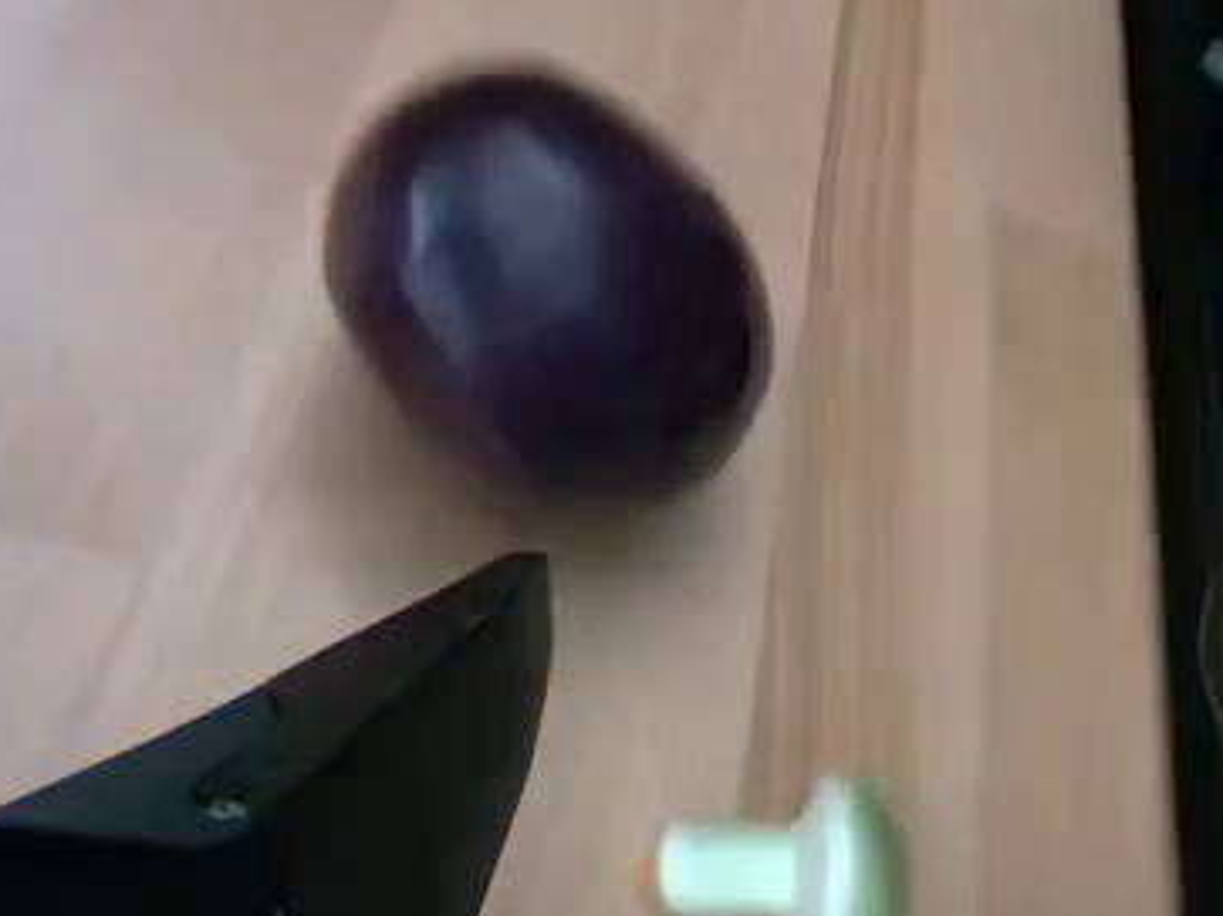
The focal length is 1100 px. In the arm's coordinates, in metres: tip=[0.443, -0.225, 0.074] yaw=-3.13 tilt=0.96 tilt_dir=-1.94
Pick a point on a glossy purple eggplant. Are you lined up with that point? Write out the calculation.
Glossy purple eggplant: at (538, 258)
Spot straight below the gripper: (573, 773)
Offset right in the image ≈ -0.029 m
Offset up in the image ≈ 0.052 m
Image right, in the arm's axes = (cos(yaw), sin(yaw)) = (cos(-3.13), sin(-3.13)) = (-1.000, -0.012)
Image up, in the arm's axes = (-sin(yaw), cos(yaw)) = (0.012, -1.000)
Move = offset right * image right + offset up * image up = -0.029 * (-1.000, -0.012) + 0.052 * (0.012, -1.000) = (0.030, -0.052) m
New position = tip + move = (0.443, -0.225) + (0.030, -0.052) = (0.473, -0.277) m
Distance to move = sqrt(0.030^2 + (-0.052)^2) = 0.060 m
Lined up (within 0.02 m)? 0.060 >= 0.02, so no
